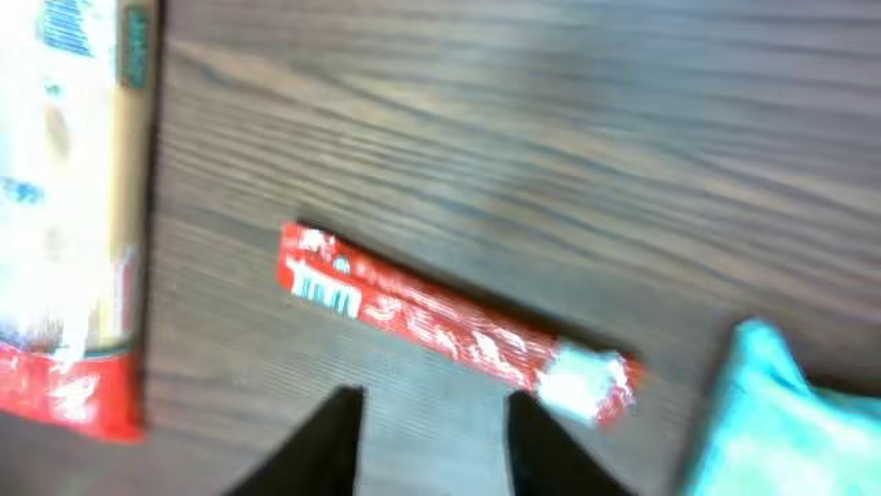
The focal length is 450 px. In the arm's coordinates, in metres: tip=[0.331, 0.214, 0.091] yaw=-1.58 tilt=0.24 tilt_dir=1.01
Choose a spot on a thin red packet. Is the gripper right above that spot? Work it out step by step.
Thin red packet: at (582, 380)
Where the gripper would land: (486, 263)
Error right in the picture ≈ 0.042 m
Error up in the picture ≈ -0.045 m
Picture right, in the arm's axes = (cos(yaw), sin(yaw)) = (cos(-1.58), sin(-1.58)) = (-0.009, -1.000)
Picture up, in the arm's axes = (-sin(yaw), cos(yaw)) = (1.000, -0.009)
Move = error right × picture right + error up × picture up = 0.042 × (-0.009, -1.000) + (-0.045) × (1.000, -0.009) = (-0.045, -0.042) m
Target = tip + move = (0.331, 0.214) + (-0.045, -0.042) = (0.286, 0.172) m
Length of the move = √((-0.045)² + (-0.042)²) = 0.062 m
Lined up (within 0.02 m)? 0.062 ≥ 0.02, so no
